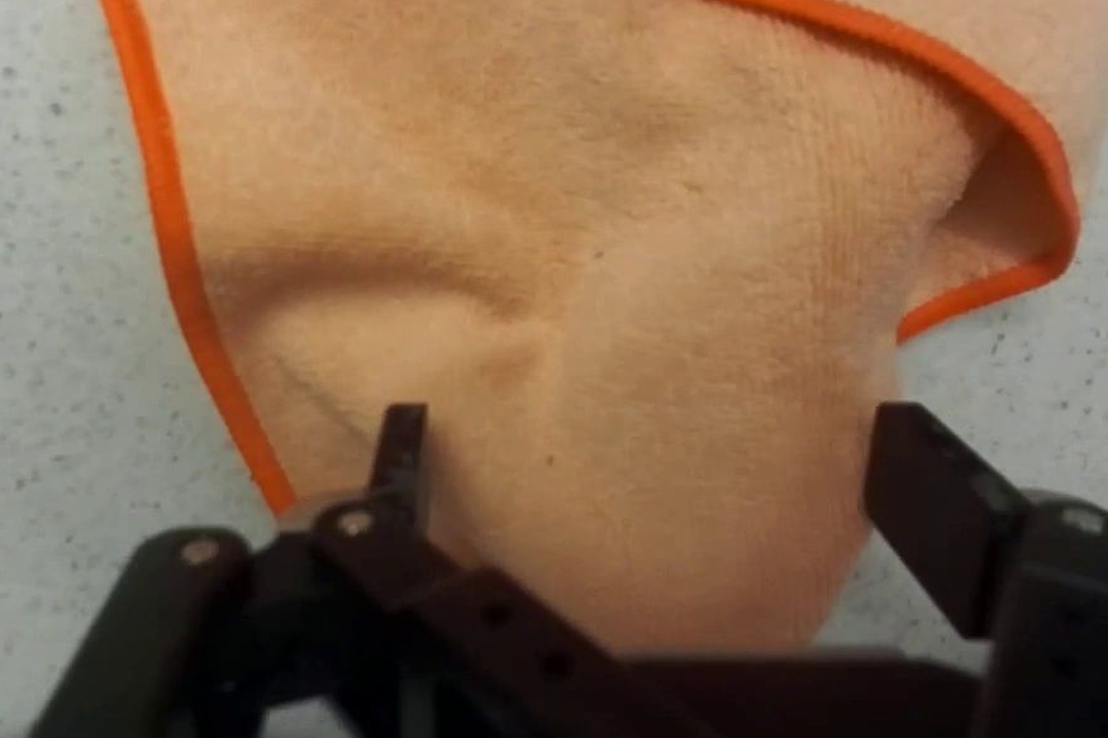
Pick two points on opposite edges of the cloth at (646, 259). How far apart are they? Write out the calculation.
Actual size ≈ 17.1 cm
Edge pixels: (162, 259), (1069, 259)
Size in the image = 1069 - 162 = 907 px
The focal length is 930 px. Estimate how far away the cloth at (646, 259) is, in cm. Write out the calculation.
Depth = focal length · actual size / size in the image = 930 · 17.1 / 907 = 17.5 cm
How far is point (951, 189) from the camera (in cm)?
17.1
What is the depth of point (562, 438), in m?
0.176
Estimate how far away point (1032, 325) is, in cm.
21.1
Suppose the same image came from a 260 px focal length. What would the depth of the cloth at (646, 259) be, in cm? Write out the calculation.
Depth = focal length · actual size / size in the image = 260 · 17.1 / 907 = 4.9 cm
